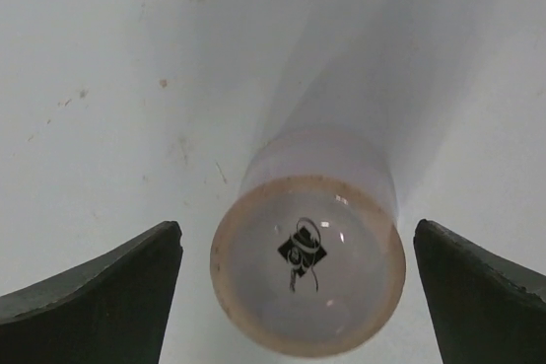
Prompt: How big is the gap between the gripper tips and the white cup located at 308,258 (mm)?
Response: 12 mm

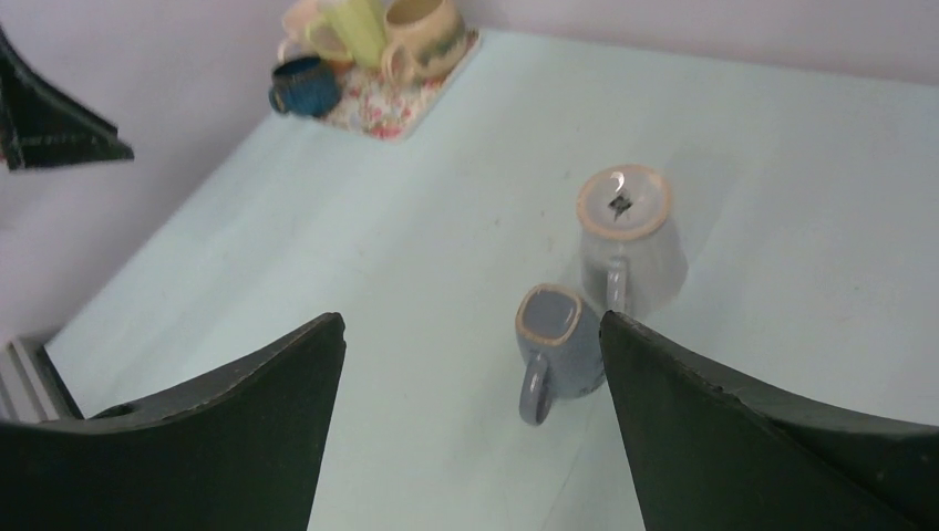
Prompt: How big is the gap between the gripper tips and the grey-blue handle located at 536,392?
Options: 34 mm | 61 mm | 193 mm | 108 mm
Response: 193 mm

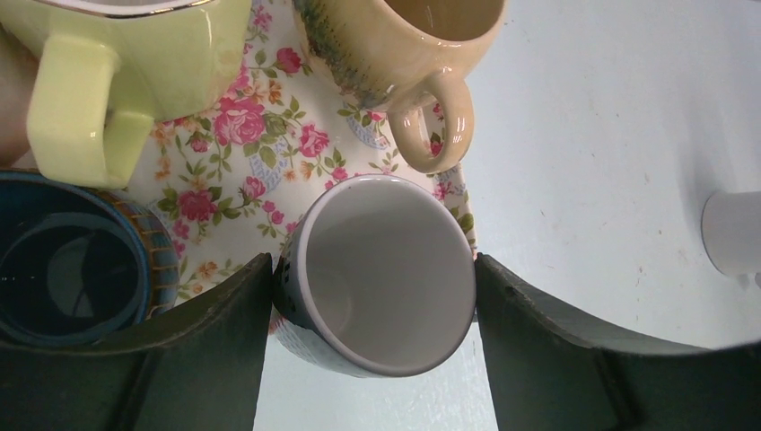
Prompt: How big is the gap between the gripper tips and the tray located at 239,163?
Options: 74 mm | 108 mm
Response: 108 mm

